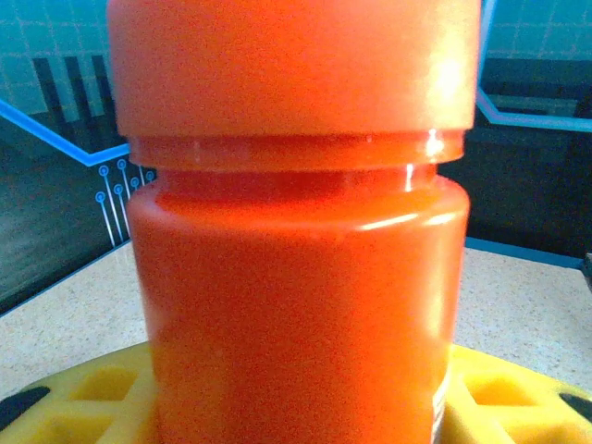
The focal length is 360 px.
**Give me the depth of the spot at pixel (x=369, y=95). Roughly is fine.**
0.04 metres

**Would the spot at pixel (x=107, y=272) be farther from the viewpoint than the spot at pixel (x=41, y=320)? True or false?**
true

**distance from camera to the spot at pixel (x=55, y=226)? Roughly is fine.**
0.53 metres

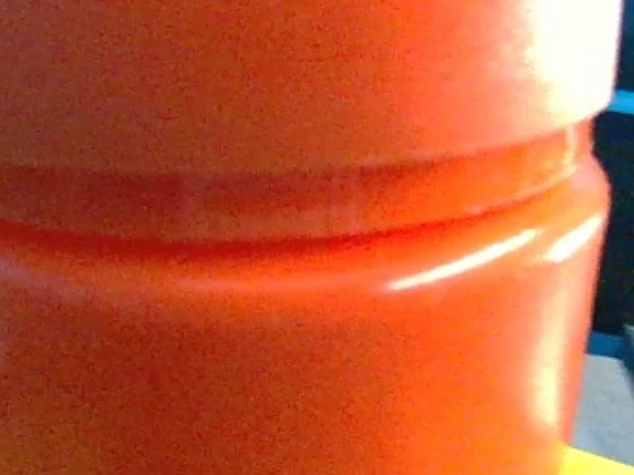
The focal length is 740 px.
**Give me the depth of the spot at pixel (x=434, y=281). Roughly is fine.**
0.05 metres

**Would the spot at pixel (x=199, y=271) be farther from the viewpoint than the spot at pixel (x=598, y=144)? True or false?**
false

**distance from camera to the spot at pixel (x=491, y=231)? Roughly is fine.**
0.05 metres

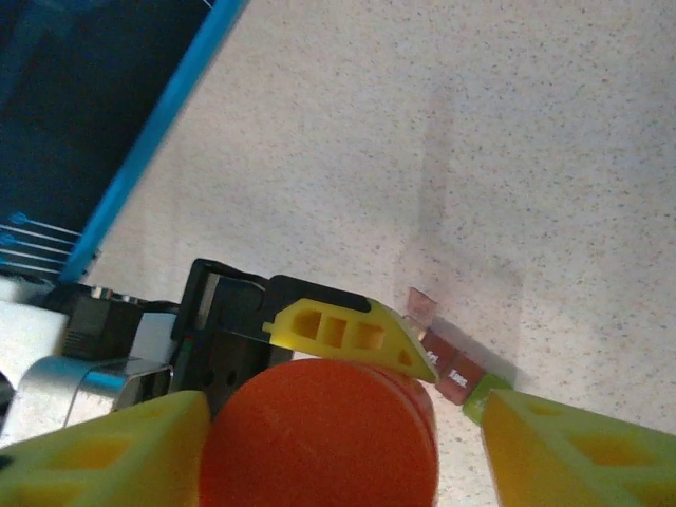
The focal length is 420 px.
**Give me the depth of the spot at pixel (x=57, y=334). Roughly is fine.**
0.10 metres

**Would the spot at pixel (x=396, y=413) be farther from the viewpoint than the spot at pixel (x=498, y=221)? True or false?**
false

**distance from camera to the spot at pixel (x=301, y=225)? Roughly is fine.**
0.48 metres

